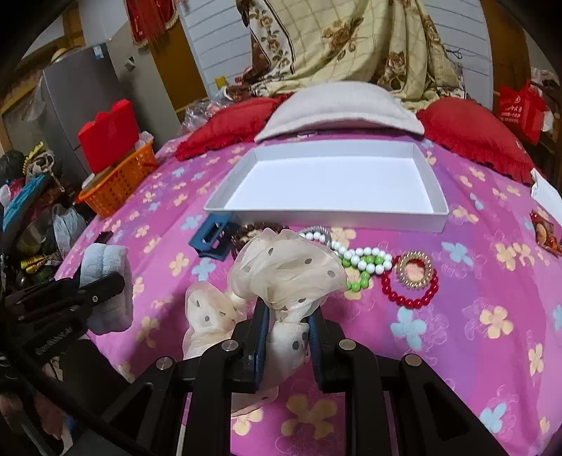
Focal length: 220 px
<question>Which is closer to the camera if you compare pixel (305, 282) and pixel (391, 81)?</question>
<answer>Pixel (305, 282) is closest.</answer>
<question>Which is closer to the camera if you compare pixel (375, 128) and pixel (338, 158)?</question>
<answer>Pixel (338, 158) is closest.</answer>
<question>Which is closer to the camera if you compare pixel (119, 163) and pixel (207, 189)?</question>
<answer>Pixel (207, 189) is closest.</answer>
